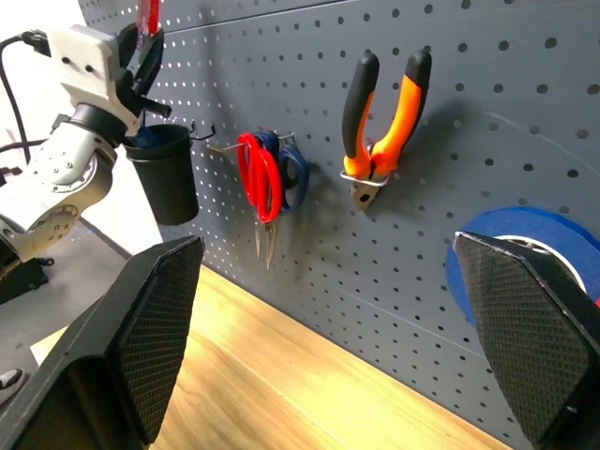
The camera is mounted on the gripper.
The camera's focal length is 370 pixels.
Distance from camera to the point at 394,176: does it exceed 20 centimeters? (Y/N) Answer: Y
Distance from camera to the point at 525,259: does it exceed 4.7 centimeters? (Y/N) Answer: Y
Distance from camera to the point at 377,391: does it exceed 100 centimeters? (Y/N) Answer: N
Distance from camera to the point at 350,119: does it exceed 10 centimeters? (Y/N) Answer: Y
Distance from camera to the point at 547,382: does it exceed 3 centimeters? (Y/N) Answer: Y
Distance from camera to the point at 468,242: does it exceed 16 centimeters? (Y/N) Answer: N
